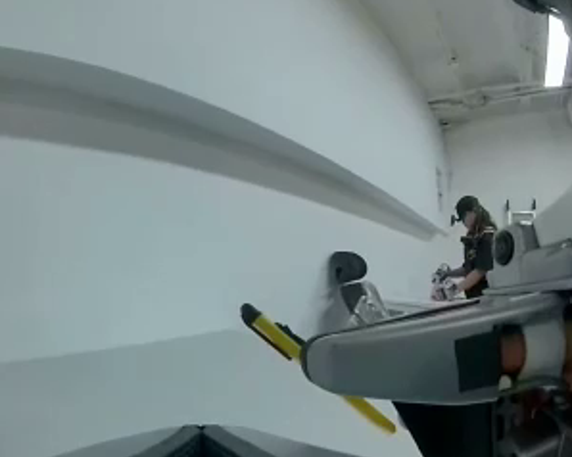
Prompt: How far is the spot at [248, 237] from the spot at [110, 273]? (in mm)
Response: 573 millimeters

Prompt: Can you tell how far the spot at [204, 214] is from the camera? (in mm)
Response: 995 millimeters

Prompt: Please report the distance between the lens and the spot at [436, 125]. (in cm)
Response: 378.4 centimeters

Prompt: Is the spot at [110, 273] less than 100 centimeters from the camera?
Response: yes

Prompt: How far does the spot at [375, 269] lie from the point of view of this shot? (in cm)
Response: 206.8 centimeters

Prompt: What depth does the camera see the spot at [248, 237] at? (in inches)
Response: 45.5 inches

